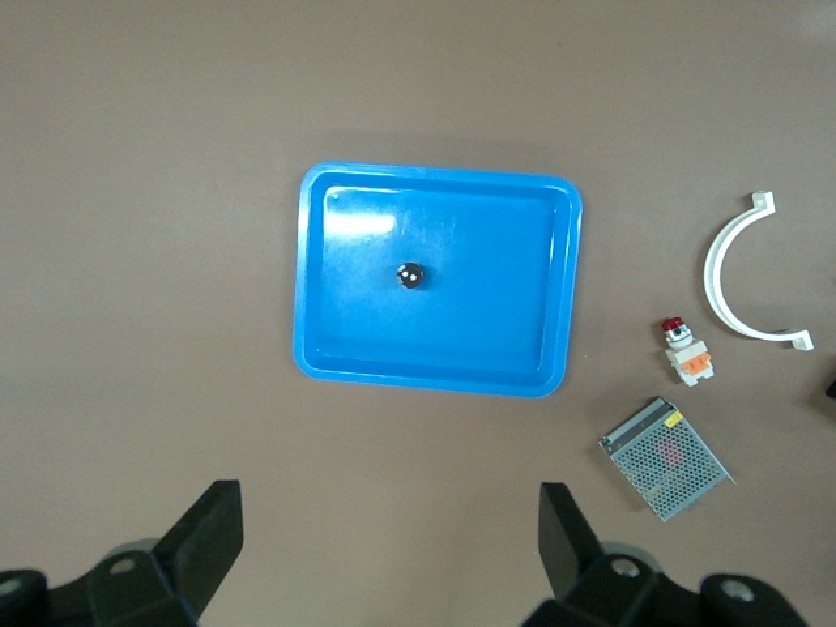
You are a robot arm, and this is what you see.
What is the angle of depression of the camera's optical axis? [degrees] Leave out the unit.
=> 83
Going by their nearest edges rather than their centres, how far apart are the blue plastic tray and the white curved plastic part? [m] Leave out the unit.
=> 0.16
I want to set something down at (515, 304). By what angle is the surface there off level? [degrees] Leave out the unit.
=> 1
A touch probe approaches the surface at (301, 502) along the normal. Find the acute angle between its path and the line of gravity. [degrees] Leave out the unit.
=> 0
